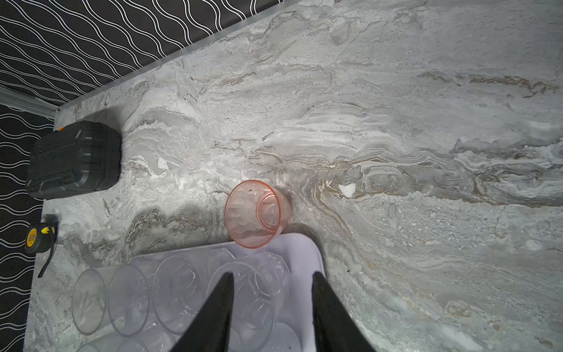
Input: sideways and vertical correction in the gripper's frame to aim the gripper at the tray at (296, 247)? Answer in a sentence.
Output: Move 0.030 m to the right and 0.123 m down.
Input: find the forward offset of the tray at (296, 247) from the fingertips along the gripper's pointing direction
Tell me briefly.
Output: Around 0.142 m to go.
